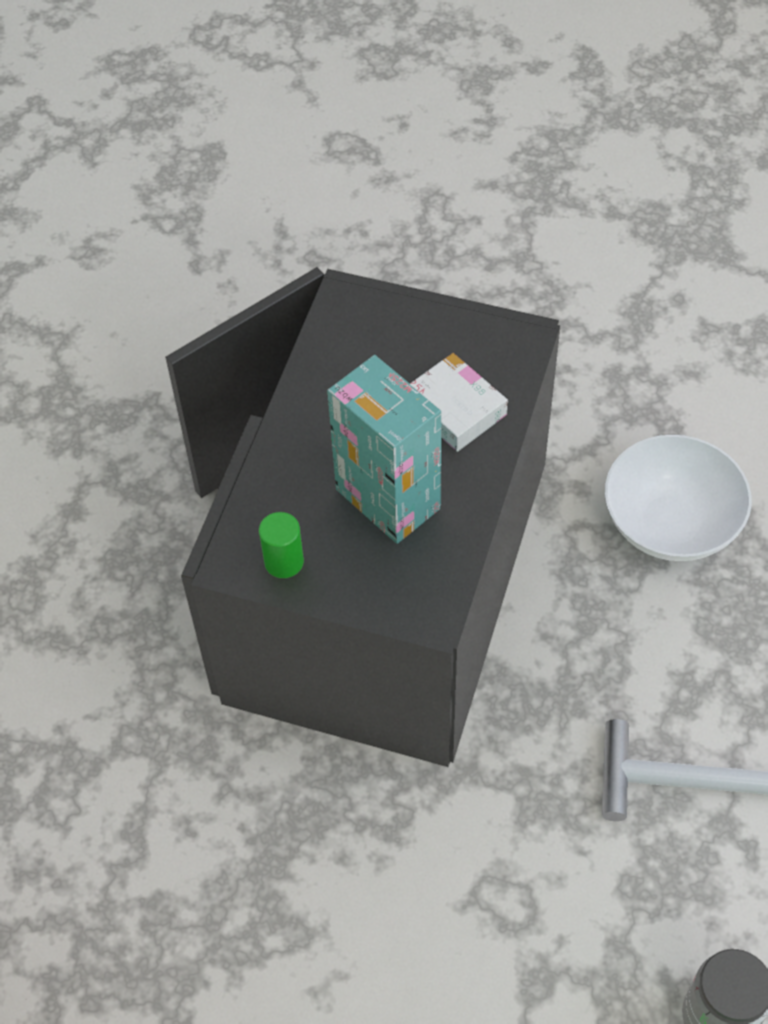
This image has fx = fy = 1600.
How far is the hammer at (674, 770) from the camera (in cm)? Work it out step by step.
Actual span ≈ 16.6 cm
Endpoints: (604, 770), (756, 770)
Span in pixels = 756 - 604 = 152 px
Depth = focal length * actual span / span in pixels = 1600 * 16.6 / 152 = 174.7 cm
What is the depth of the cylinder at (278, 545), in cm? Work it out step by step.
Actual span ≈ 3.7 cm
Endpoints: (262, 548), (300, 542)
Span in pixels = sqrt((300 - 262)^2 + (548 - 542)^2) = 38 px
Depth = focal length * actual span / span in pixels = 1600 * 3.7 / 38 = 155.8 cm
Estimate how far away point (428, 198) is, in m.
2.242
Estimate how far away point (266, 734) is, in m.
1.806
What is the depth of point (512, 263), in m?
2.174
